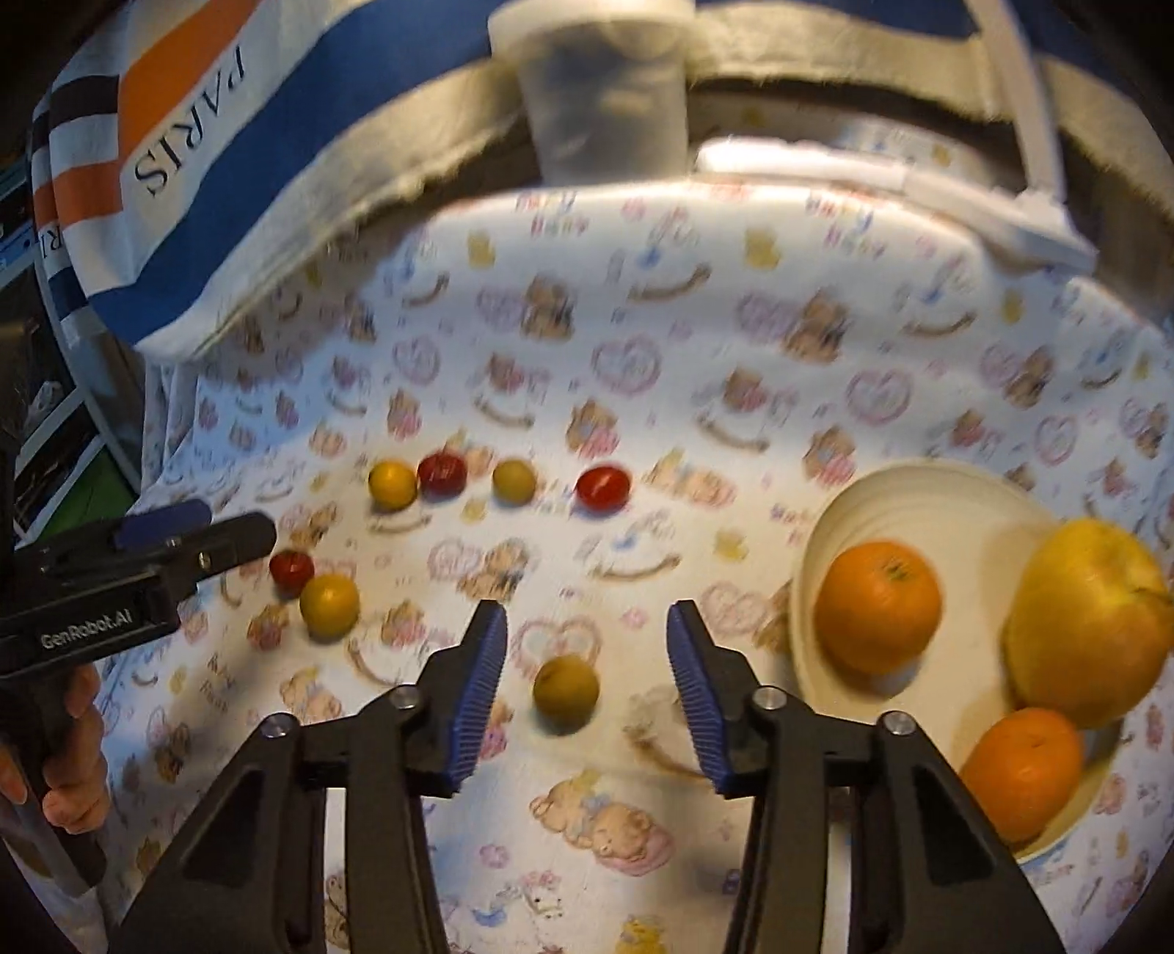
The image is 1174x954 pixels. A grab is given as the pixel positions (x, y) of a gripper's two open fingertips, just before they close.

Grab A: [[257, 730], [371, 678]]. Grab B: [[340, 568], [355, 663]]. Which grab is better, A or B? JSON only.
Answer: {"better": "B", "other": "misses"}

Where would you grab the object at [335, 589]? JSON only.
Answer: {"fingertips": [[286, 648], [394, 580]]}

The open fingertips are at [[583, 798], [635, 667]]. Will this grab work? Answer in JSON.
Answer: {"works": false, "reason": "slips"}

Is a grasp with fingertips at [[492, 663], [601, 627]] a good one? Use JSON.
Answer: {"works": false, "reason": "misses"}

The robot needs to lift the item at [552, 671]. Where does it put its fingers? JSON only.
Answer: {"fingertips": [[510, 720], [626, 675]]}

